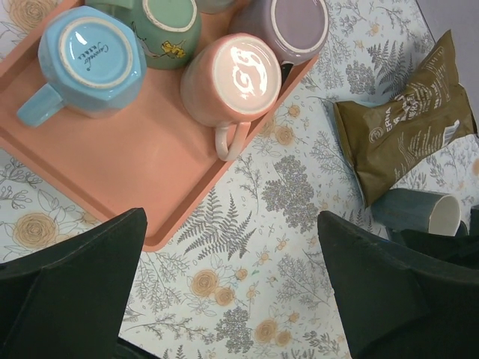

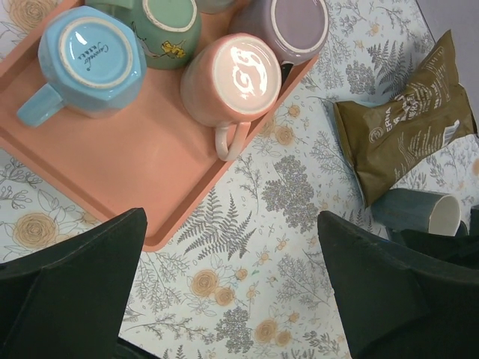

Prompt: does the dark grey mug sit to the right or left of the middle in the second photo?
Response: right

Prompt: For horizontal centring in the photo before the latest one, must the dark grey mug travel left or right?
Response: left

